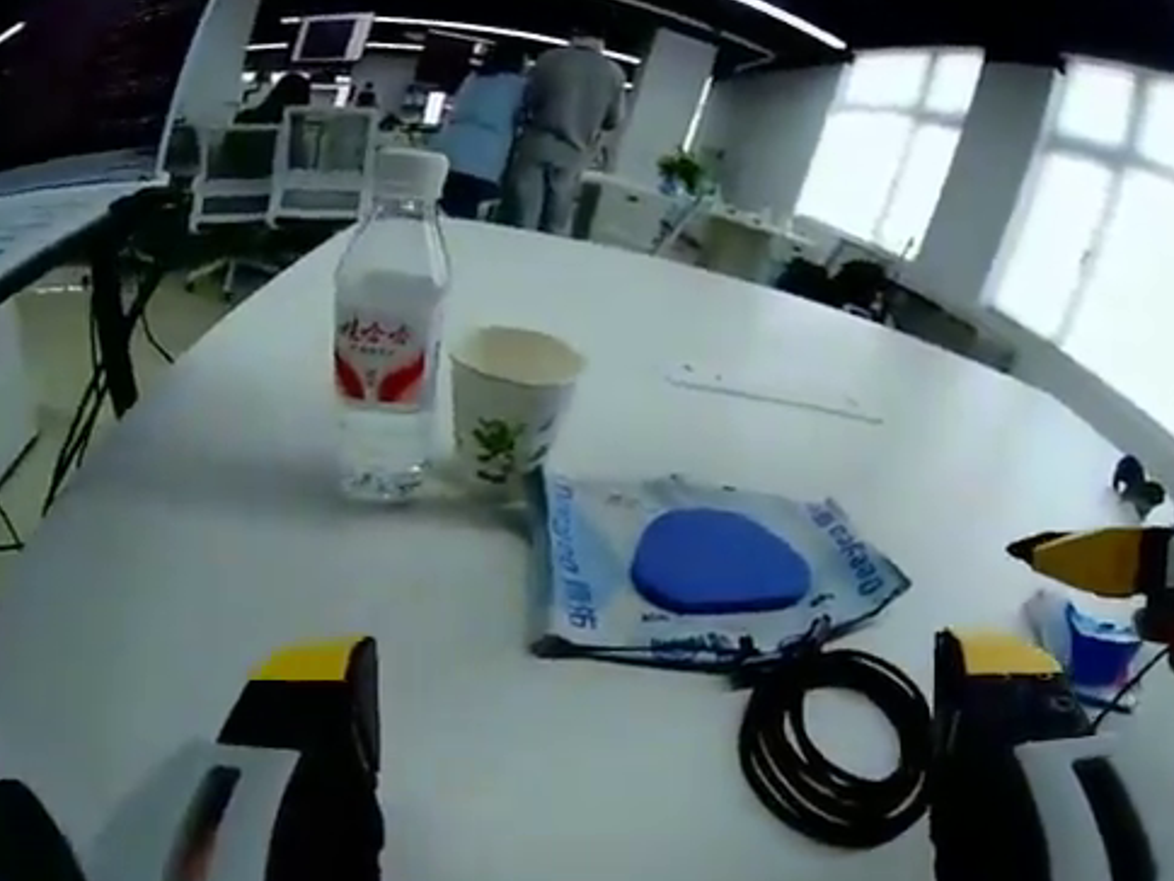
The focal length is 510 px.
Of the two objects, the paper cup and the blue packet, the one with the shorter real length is the paper cup.
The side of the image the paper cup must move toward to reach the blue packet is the right.
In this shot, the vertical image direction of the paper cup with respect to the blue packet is up.
